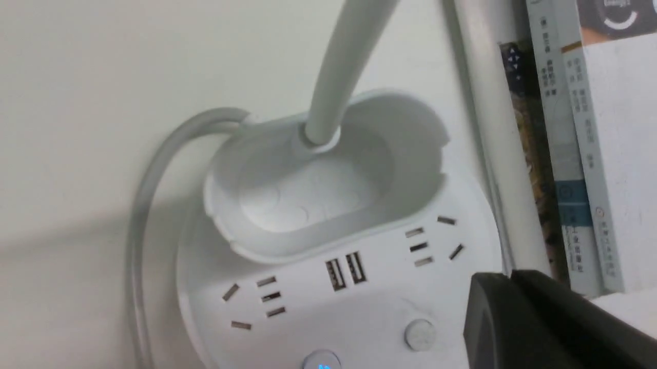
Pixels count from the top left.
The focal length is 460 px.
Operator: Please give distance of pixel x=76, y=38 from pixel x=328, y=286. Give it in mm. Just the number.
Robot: 147
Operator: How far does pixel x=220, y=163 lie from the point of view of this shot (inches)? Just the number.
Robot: 5.1
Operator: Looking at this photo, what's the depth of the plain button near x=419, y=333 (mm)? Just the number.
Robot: 191
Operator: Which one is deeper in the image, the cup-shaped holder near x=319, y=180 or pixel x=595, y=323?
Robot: cup-shaped holder near x=319, y=180
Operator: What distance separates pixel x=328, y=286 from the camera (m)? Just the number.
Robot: 0.186
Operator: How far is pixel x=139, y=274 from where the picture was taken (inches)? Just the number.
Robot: 7.9
